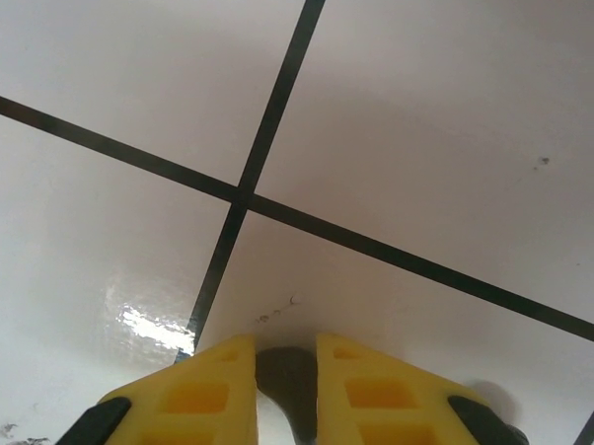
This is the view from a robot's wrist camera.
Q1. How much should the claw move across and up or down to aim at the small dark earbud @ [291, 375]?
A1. right: 0.1 cm and down: 0.6 cm

